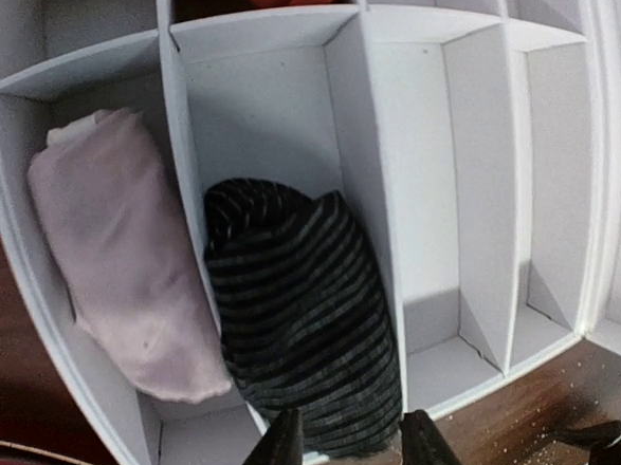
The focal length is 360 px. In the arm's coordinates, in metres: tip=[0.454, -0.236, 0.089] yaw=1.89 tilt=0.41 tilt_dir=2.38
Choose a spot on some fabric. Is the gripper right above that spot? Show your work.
Fabric: pixel (309, 338)
Spot straight below the gripper: (330, 386)
Error right in the image ≈ -0.005 m
Error up in the image ≈ 0.017 m
Image right, in the arm's axes = (cos(yaw), sin(yaw)) = (cos(1.89), sin(1.89)) = (-0.314, 0.949)
Image up, in the arm's axes = (-sin(yaw), cos(yaw)) = (-0.949, -0.314)
Move = error right · image right + error up · image up = -0.005 · (-0.314, 0.949) + 0.017 · (-0.949, -0.314) = (-0.015, -0.010) m
New position = tip + move = (0.454, -0.236) + (-0.015, -0.010) = (0.439, -0.246) m
Distance to move = √((-0.015)² + (-0.010)²) = 0.018 m
Lined up (within 0.02 m)? 0.018 < 0.02, so yes
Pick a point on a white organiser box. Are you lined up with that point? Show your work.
White organiser box: pixel (482, 117)
Spot straight below the gripper: (330, 386)
Error right in the image ≈ 0.078 m
Error up in the image ≈ 0.091 m
Image right, in the arm's axes = (cos(yaw), sin(yaw)) = (cos(1.89), sin(1.89)) = (-0.314, 0.949)
Image up, in the arm's axes = (-sin(yaw), cos(yaw)) = (-0.949, -0.314)
Move = error right · image right + error up · image up = 0.078 · (-0.314, 0.949) + 0.091 · (-0.949, -0.314) = (-0.111, 0.045) m
New position = tip + move = (0.454, -0.236) + (-0.111, 0.045) = (0.343, -0.191) m
Distance to move = √((-0.111)² + 0.045²) = 0.120 m
Lined up (within 0.02 m)? 0.120 ≥ 0.02, so no
